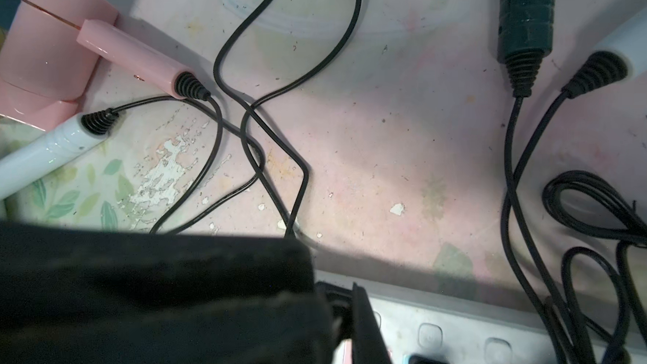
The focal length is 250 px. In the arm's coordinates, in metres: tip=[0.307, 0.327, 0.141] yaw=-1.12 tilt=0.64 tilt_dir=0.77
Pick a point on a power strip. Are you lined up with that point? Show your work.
Power strip: pixel (460, 321)
Where the gripper would land if lowered vertically: (364, 239)
Error right in the picture ≈ 0.067 m
Error up in the picture ≈ -0.043 m
Picture right, in the arm's axes = (cos(yaw), sin(yaw)) = (cos(-1.12), sin(-1.12)) = (0.436, -0.900)
Picture up, in the arm's axes = (-sin(yaw), cos(yaw)) = (0.900, 0.436)
Move = error right × picture right + error up × picture up = 0.067 × (0.436, -0.900) + (-0.043) × (0.900, 0.436) = (-0.009, -0.079) m
New position = tip + move = (0.307, 0.327) + (-0.009, -0.079) = (0.298, 0.248) m
Distance to move = √((-0.009)² + (-0.079)²) = 0.080 m
Lined up (within 0.02 m)? 0.080 ≥ 0.02, so no
